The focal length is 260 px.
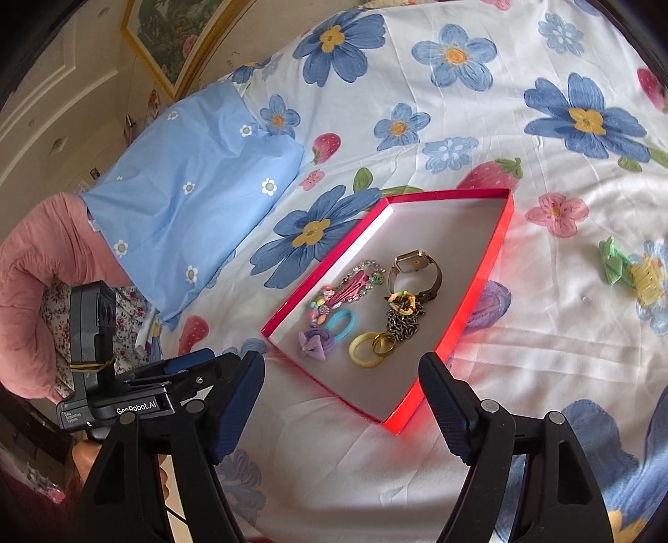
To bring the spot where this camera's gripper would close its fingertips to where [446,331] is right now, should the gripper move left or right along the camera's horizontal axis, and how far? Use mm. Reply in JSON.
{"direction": "right", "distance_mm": 74}

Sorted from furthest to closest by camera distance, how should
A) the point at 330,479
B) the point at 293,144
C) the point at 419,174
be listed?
1. the point at 293,144
2. the point at 419,174
3. the point at 330,479

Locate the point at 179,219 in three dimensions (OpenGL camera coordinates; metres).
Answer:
(-0.476, 0.197, -0.645)

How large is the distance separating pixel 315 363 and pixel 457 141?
446 mm

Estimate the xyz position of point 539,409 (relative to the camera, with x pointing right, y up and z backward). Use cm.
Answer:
(12.5, -7.7, -10.9)

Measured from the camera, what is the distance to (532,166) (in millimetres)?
263

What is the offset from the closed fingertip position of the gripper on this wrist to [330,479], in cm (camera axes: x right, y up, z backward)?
(-0.7, -9.8, -1.3)

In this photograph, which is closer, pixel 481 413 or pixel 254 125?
pixel 481 413

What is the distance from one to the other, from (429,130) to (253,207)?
480 mm

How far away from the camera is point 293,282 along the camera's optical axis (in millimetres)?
391

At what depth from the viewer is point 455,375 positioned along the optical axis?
0.546 feet

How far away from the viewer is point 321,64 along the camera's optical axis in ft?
1.557

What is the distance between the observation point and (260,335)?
331 mm

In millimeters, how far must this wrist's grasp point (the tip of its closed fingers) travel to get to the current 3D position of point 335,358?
123

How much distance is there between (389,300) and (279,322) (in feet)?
0.500

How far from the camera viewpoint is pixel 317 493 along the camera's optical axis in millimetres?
137

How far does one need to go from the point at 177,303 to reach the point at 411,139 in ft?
2.224

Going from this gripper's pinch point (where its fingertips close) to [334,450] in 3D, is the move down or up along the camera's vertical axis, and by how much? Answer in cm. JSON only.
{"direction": "down", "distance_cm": 8.3}

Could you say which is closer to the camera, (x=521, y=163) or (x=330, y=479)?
(x=330, y=479)

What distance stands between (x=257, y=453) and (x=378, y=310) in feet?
0.612

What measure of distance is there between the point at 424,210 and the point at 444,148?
173 millimetres

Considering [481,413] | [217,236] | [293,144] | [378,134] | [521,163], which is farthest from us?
[293,144]

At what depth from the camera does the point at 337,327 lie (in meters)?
0.279

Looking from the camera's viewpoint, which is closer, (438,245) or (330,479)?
(330,479)

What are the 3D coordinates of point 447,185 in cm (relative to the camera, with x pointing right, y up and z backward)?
(17.9, 16.4, -37.3)

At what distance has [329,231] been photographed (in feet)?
1.481

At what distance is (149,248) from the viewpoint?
1.976 ft
